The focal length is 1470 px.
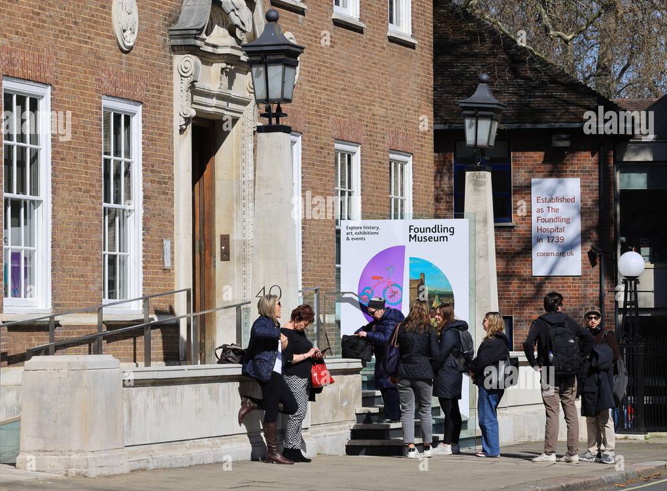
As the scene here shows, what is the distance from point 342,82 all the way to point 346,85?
162 millimetres

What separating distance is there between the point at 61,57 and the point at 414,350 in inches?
204

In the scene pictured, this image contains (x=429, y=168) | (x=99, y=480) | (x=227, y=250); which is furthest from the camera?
(x=429, y=168)

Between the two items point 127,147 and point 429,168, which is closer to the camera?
point 127,147

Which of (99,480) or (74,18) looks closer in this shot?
(99,480)

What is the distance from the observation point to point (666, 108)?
35746mm

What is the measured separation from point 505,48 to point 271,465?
21.2 meters

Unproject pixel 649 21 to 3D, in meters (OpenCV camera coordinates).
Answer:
(7.61, -5.39, 35.45)

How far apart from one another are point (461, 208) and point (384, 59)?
10.6 metres

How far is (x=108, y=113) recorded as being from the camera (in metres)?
17.2

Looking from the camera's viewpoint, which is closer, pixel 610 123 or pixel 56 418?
pixel 56 418

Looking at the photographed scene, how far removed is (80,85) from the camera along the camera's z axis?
1653cm

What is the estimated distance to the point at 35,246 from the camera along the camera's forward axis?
15930 mm

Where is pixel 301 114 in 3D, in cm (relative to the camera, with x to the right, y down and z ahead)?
(-47, -190, 2137)

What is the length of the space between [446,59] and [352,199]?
11968mm

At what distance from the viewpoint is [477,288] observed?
19997 millimetres

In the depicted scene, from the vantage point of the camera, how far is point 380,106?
2398cm

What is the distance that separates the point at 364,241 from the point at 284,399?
4551 millimetres

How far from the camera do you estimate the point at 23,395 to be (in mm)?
13164

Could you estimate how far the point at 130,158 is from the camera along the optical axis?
17656 mm

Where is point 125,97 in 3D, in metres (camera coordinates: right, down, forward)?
(-2.46, -1.76, 17.39)

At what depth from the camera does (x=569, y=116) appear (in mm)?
33578

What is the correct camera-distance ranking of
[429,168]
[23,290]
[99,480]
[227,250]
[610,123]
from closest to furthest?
[99,480] → [23,290] → [227,250] → [429,168] → [610,123]
